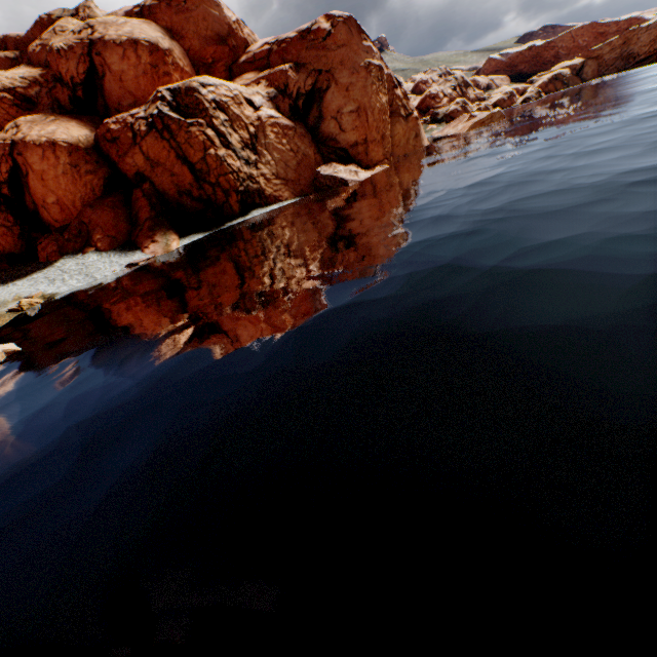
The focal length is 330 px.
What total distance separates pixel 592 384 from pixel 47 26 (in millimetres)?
75789

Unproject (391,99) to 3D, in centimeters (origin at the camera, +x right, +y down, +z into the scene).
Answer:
(928, -3372, 4828)

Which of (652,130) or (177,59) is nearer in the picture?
(652,130)

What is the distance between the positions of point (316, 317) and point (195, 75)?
2018 inches

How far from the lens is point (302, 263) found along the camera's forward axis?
20047 mm

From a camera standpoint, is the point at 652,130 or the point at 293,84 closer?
the point at 652,130

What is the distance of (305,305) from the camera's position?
1477 cm

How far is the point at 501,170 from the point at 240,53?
1825 inches

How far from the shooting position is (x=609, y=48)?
71.7 meters

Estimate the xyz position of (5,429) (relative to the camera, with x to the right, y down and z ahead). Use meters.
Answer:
(-12.38, 3.88, 12.59)

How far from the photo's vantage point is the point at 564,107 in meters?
48.7

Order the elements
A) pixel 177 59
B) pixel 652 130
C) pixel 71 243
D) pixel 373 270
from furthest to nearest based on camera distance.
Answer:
pixel 177 59
pixel 71 243
pixel 652 130
pixel 373 270

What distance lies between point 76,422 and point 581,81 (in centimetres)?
11049

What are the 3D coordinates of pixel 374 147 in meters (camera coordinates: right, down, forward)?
(6.60, -26.16, 47.44)

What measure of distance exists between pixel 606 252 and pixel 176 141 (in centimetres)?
4269

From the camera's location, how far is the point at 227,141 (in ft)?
130

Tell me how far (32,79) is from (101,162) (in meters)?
17.6

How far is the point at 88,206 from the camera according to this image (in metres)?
39.4

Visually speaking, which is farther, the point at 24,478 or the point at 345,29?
the point at 345,29

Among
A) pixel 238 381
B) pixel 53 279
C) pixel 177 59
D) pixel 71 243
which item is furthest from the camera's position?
pixel 177 59

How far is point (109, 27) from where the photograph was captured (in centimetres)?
4194

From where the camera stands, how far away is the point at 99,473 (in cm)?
914

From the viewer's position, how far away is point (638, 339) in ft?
26.4
